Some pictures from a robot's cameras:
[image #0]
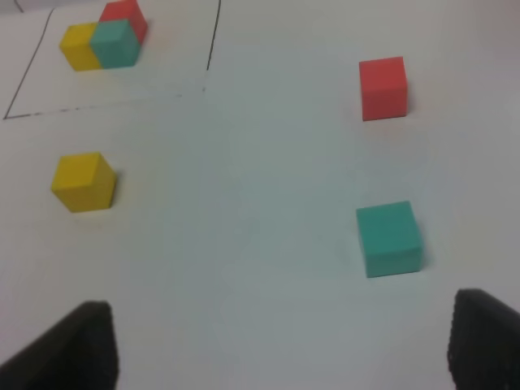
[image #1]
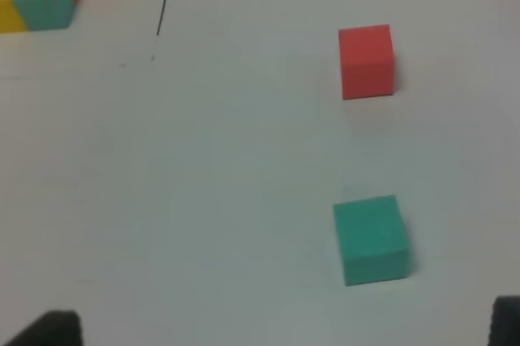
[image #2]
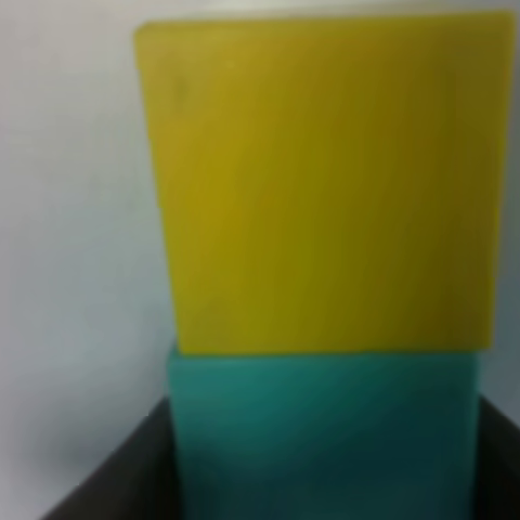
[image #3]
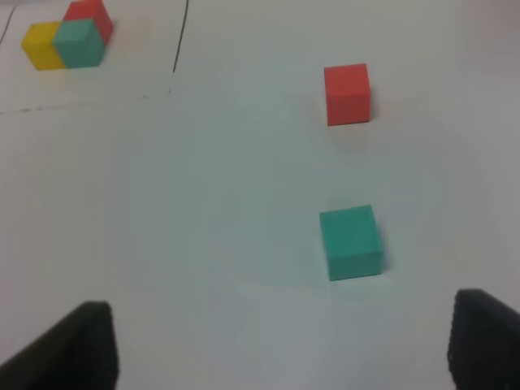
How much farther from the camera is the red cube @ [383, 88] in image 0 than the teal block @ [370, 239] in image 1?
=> 81 millimetres
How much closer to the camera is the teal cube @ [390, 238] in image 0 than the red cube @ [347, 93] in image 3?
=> 93 millimetres
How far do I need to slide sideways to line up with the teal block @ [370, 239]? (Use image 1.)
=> 67 millimetres to the right
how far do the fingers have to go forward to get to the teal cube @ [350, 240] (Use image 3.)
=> 227 millimetres
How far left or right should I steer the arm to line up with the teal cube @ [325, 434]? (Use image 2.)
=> 1 millimetre to the right
